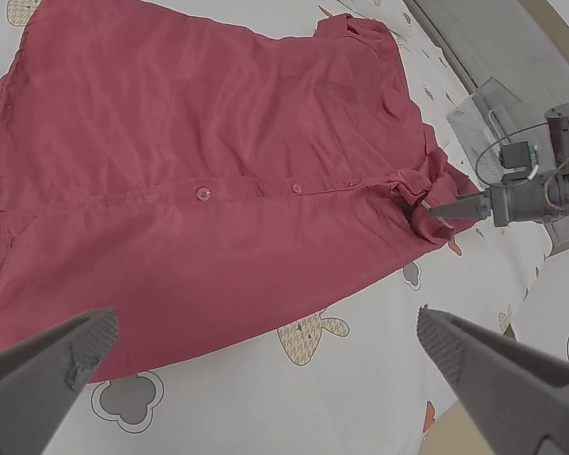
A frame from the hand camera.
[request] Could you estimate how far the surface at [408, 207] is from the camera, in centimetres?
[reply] It's roughly 42.9 cm from the lens.
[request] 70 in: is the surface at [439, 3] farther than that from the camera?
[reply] Nope
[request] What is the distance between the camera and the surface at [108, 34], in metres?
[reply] It's 0.246 m away.
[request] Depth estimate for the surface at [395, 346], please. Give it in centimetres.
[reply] Approximately 34.7 cm.
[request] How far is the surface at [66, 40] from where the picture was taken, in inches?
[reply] I'd say 8.6 in.
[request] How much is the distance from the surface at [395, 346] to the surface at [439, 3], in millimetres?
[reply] About 1271 mm, straight-line.
